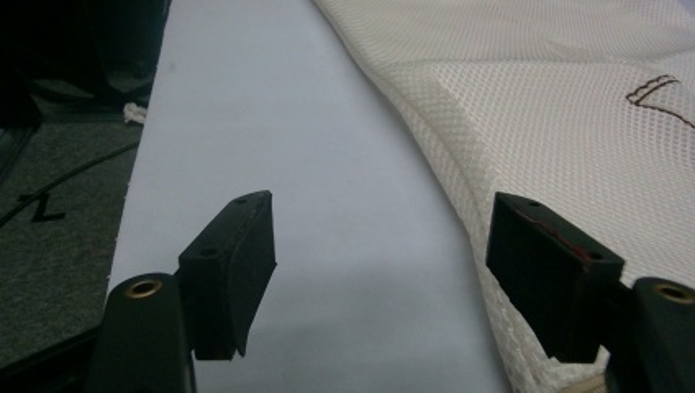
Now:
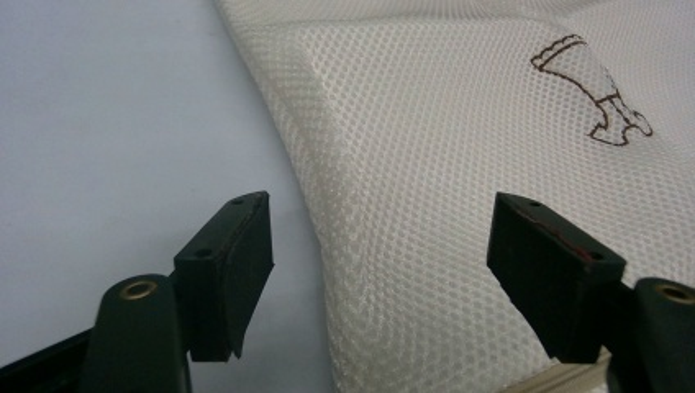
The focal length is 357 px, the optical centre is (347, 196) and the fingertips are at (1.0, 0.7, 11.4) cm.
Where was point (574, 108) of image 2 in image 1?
[677, 136]
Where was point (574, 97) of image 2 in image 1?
[675, 127]
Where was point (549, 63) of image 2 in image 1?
[645, 98]
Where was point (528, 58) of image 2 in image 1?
[623, 95]
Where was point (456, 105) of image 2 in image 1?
[563, 129]
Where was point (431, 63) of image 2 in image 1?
[538, 94]
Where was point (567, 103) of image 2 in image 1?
[669, 132]
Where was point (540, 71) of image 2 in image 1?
[636, 105]
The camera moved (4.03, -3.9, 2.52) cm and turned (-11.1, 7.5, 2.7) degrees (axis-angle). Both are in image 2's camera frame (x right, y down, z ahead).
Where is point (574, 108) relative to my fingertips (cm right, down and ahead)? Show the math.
In image 1: (677, 136)
Lens distortion: small
Corrected for the turn = (677, 136) rotated by (11.1, -7.5, -2.7) degrees = (609, 58)
Disparity in y = 58 - 108 = -50 px
Pixels from centre = 58 - 196 = -138 px
Depth = (focal length × move down - pixels from centre × move ahead) / disparity = (357 × (-3.9) - (-138) × 2.52) / (-50) = (-1392.3 - (-347.76)) / (-50) = -1044.54 / (-50) = 20.9 cm
Right of the camera ≈ 13.5 cm
Down from the camera ≈ -5.2 cm
Offset = (right, down, depth) - fingertips = (13.5, -5.2, 20.9) - (1.0, 0.7, 11.4) = (12.5, -5.9, 9.5) cm
Between the fingers? no
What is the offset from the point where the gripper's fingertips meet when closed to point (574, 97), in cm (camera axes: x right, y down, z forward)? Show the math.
In image 1: (675, 127)
Lens distortion: small
Corrected for the turn = (675, 127) rotated by (11.1, -7.5, -2.7) degrees = (608, 49)
Disparity in y = 49 - 97 = -48 px
Pixels from centre = 49 - 196 = -147 px
Depth = (focal length × move down - pixels from centre × move ahead) / disparity = (357 × (-3.9) - (-147) × 2.52) / (-48) = (-1392.3 - (-370.44)) / (-48) = -1021.86 / (-48) = 21.3 cm
Right of the camera ≈ 13.7 cm
Down from the camera ≈ -6.0 cm
Offset = (right, down, depth) - fingertips = (13.7, -6.0, 21.3) - (1.0, 0.7, 11.4) = (12.7, -6.7, 9.9) cm
Between the fingers? no
